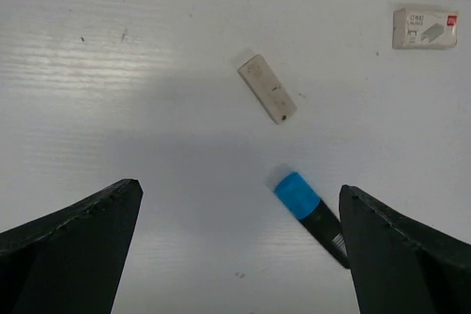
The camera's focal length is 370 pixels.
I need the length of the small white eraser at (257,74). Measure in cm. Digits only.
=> 5.3
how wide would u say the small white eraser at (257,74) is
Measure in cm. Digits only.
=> 2.1
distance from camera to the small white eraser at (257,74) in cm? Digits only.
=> 28.1
